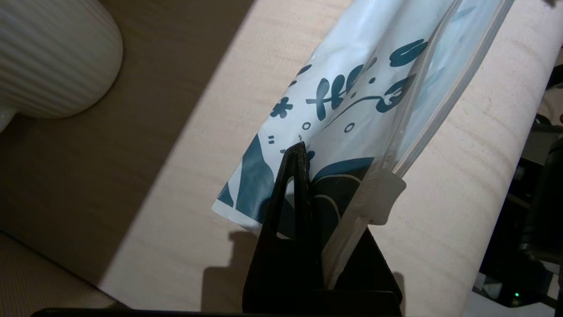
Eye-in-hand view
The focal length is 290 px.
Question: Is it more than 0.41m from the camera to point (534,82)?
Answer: no

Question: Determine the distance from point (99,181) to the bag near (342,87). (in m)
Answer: 0.161m

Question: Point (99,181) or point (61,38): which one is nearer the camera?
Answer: point (61,38)

